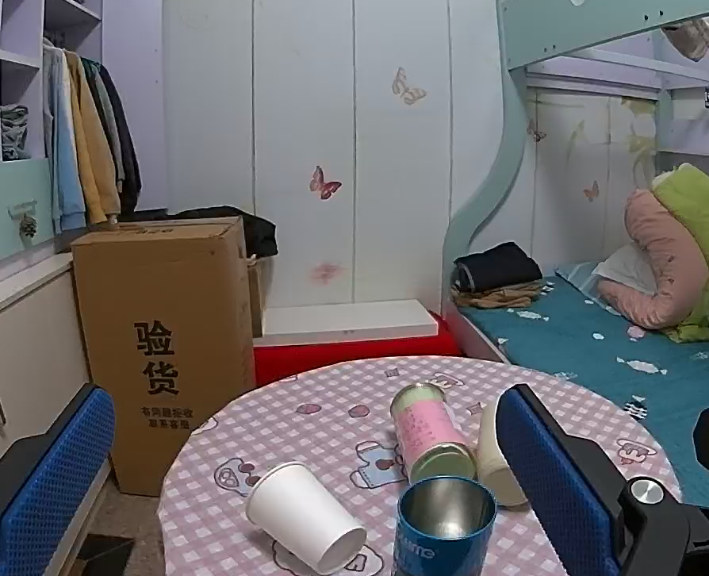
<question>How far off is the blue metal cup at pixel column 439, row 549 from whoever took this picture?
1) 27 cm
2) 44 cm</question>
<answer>1</answer>
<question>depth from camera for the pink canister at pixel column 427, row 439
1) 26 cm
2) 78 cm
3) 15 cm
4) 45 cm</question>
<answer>4</answer>
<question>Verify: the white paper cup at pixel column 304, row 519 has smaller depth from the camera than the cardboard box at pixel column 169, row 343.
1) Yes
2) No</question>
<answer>1</answer>
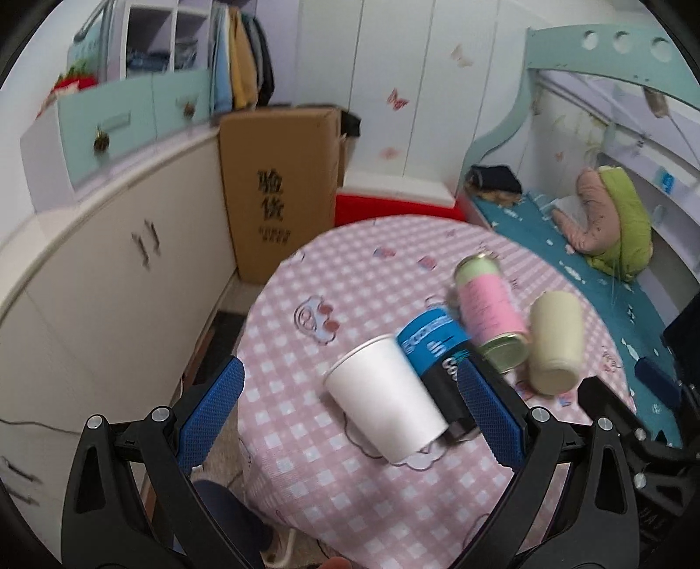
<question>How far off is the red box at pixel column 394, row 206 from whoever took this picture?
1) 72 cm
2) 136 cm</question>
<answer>2</answer>
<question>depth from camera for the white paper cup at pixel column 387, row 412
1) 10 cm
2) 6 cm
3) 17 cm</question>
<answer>3</answer>
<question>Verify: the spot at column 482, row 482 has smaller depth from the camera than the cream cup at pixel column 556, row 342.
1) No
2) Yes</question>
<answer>2</answer>
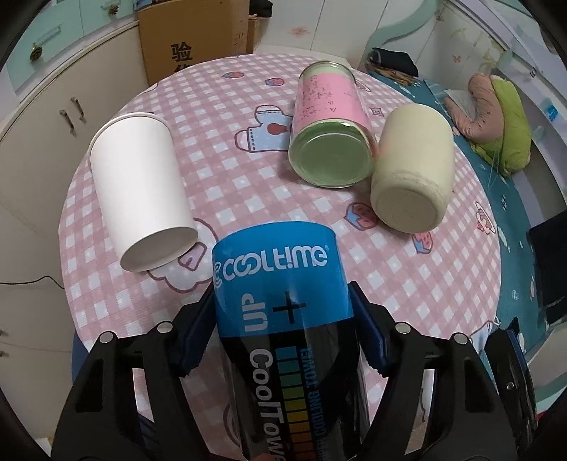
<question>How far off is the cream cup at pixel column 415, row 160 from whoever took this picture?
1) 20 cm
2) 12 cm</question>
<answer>2</answer>
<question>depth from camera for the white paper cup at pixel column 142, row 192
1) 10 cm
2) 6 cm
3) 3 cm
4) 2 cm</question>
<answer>1</answer>
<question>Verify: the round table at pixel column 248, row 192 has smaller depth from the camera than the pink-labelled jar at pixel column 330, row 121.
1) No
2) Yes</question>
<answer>1</answer>
